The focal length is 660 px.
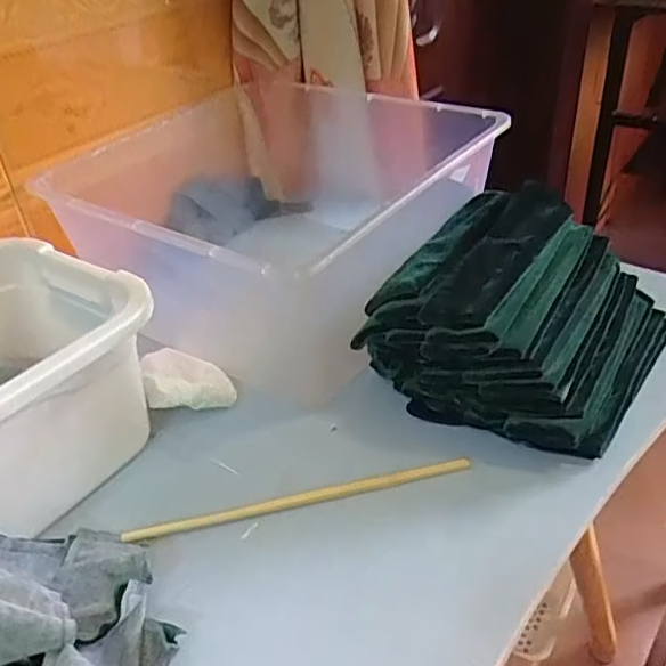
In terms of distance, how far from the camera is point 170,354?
54.5cm

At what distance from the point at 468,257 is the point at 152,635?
0.312 m

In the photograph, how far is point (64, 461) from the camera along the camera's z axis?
0.419 meters

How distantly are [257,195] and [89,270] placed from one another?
31.6 cm

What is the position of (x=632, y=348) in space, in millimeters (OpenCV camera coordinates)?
(222, 11, 486)

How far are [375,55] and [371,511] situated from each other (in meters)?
0.476

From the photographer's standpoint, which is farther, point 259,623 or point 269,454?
point 269,454

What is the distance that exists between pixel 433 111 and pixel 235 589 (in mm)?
441

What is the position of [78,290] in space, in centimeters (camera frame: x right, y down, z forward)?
(-18.3, -3.1, 47.2)

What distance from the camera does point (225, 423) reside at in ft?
1.603

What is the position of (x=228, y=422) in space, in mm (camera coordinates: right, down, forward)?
(-78, 67, 490)

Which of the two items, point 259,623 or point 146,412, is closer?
point 259,623

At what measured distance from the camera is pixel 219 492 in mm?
452

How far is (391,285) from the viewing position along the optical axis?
45.3 cm

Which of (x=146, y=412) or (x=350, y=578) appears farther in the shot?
(x=146, y=412)

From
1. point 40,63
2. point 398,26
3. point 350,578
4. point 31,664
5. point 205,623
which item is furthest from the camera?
point 398,26

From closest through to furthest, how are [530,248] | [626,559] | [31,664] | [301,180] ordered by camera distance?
[31,664] < [530,248] < [301,180] < [626,559]

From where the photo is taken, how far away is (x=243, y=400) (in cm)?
50.8

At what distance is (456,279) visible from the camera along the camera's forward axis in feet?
1.471

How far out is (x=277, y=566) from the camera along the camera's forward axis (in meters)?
0.402

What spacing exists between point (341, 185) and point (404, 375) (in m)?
0.324

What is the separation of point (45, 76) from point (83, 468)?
0.318 metres

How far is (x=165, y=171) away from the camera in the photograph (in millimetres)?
638
